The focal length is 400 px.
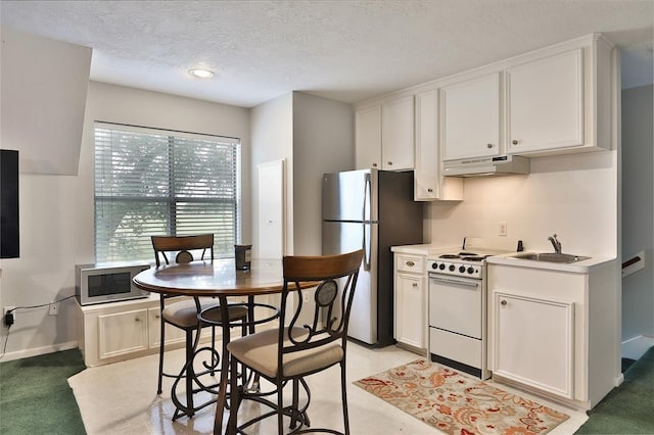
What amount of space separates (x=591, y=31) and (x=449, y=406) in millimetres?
2546

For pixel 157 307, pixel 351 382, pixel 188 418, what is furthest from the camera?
pixel 157 307

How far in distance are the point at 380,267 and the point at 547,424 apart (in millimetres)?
1668

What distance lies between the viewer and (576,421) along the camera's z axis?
7.77 feet

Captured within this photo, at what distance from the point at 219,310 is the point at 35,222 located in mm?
1978

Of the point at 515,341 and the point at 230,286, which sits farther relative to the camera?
the point at 515,341

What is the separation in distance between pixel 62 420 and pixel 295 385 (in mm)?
1392

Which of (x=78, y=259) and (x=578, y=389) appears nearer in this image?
(x=578, y=389)

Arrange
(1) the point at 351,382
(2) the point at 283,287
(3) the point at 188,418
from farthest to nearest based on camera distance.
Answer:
(1) the point at 351,382, (3) the point at 188,418, (2) the point at 283,287

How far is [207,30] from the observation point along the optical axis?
2.55m

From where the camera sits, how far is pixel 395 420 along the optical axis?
238 cm

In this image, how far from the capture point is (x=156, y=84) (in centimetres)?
368

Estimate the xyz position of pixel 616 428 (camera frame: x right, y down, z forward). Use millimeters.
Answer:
(1636, 1191, 2279)

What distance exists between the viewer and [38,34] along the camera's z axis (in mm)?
2570

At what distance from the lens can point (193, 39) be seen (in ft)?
8.82

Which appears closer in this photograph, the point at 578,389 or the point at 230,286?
the point at 230,286

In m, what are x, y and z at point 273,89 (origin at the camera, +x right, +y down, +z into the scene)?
(-0.51, -1.21, 3.82)

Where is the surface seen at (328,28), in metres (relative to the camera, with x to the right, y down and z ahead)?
(0.01, -1.19, 2.53)

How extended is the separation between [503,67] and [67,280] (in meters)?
3.98

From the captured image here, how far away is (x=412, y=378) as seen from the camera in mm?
2961

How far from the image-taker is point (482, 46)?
2826 mm

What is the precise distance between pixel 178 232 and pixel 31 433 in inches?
86.5

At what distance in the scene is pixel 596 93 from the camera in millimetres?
2631
